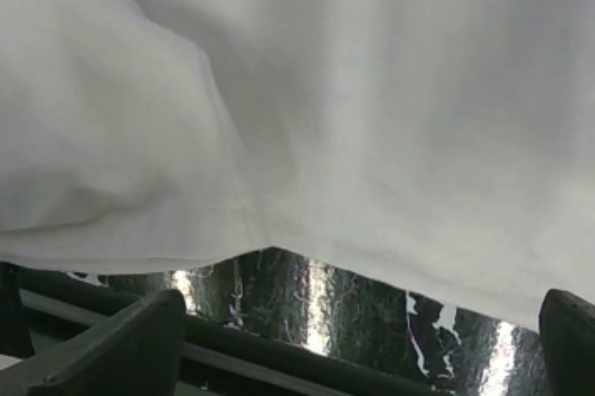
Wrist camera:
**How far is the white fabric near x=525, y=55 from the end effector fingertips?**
0.076 meters.

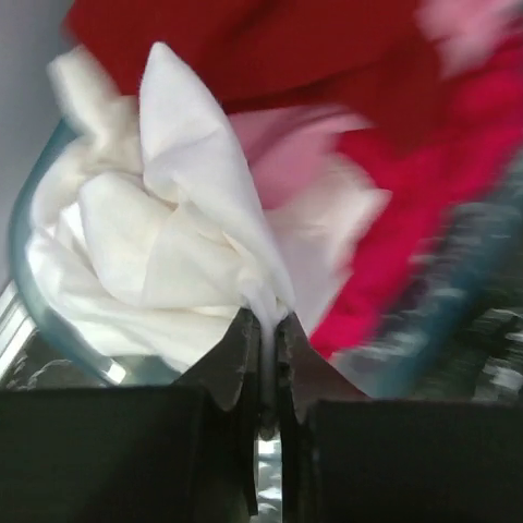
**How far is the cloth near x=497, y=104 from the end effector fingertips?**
0.208 meters.

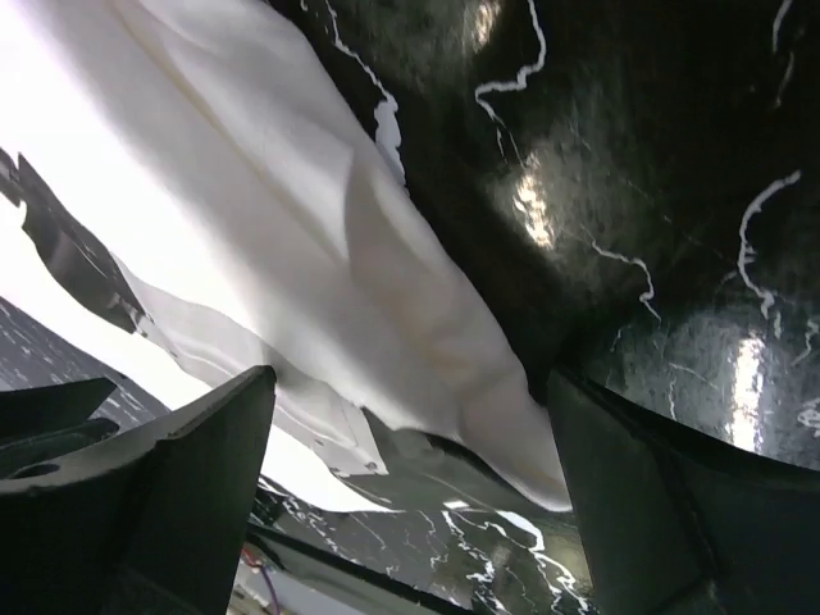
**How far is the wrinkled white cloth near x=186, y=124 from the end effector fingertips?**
0.087 meters.

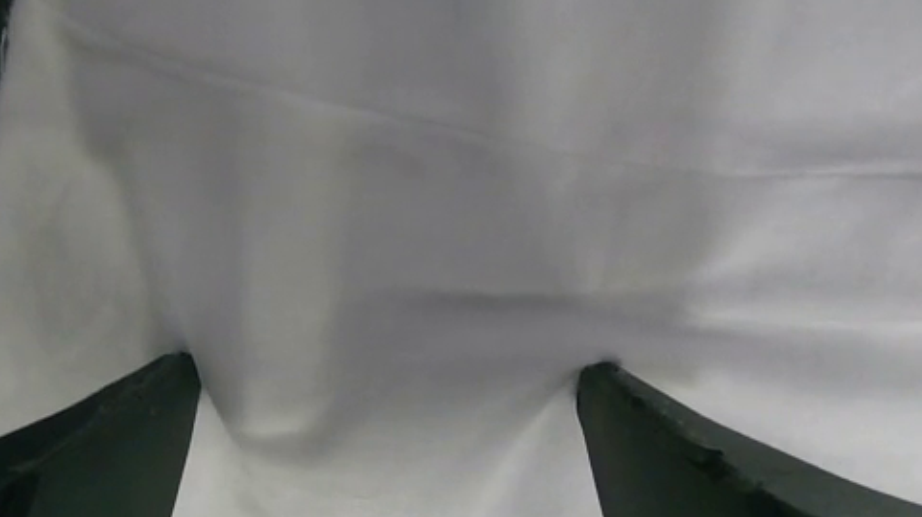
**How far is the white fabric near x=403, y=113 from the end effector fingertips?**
0.053 meters.

